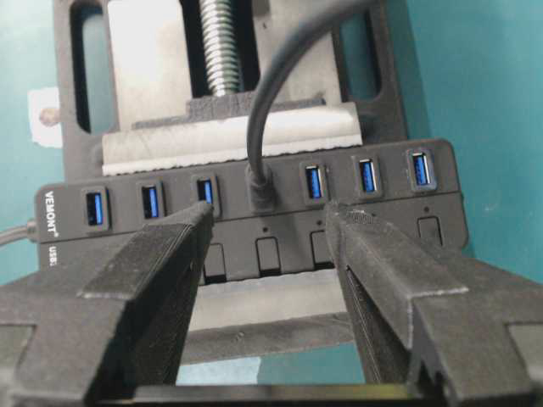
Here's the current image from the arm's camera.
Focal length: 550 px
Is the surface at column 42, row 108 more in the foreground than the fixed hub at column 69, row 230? Nope
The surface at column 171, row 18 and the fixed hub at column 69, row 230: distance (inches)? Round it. About 4 in
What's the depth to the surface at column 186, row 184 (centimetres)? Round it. About 21 cm
